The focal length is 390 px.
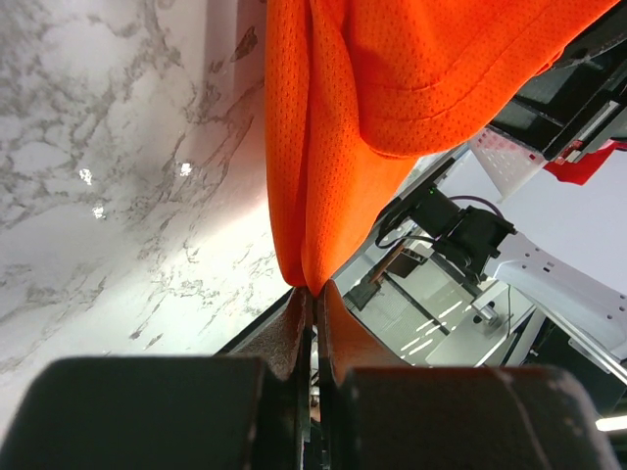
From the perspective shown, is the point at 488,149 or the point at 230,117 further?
the point at 488,149

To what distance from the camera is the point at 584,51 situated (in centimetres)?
22.5

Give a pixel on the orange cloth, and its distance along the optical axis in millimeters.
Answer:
(392, 88), 90 millimeters

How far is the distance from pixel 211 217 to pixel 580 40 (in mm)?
243

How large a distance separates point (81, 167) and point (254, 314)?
0.868 ft

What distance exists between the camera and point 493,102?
0.093 m

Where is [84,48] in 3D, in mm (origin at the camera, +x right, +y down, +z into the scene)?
(-38, -31, 62)

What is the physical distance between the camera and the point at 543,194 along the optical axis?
80.0 cm

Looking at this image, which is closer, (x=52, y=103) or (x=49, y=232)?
(x=52, y=103)

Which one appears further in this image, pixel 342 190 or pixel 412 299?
pixel 412 299

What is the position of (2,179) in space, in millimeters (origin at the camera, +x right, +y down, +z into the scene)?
(-56, -10, 67)

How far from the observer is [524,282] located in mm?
519

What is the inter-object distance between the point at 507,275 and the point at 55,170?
1.825 feet

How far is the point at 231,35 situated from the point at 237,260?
0.128 metres

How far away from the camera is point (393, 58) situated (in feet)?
0.285

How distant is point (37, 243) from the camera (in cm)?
8.4

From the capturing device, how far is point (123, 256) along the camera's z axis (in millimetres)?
113

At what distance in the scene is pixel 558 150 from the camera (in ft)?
0.863
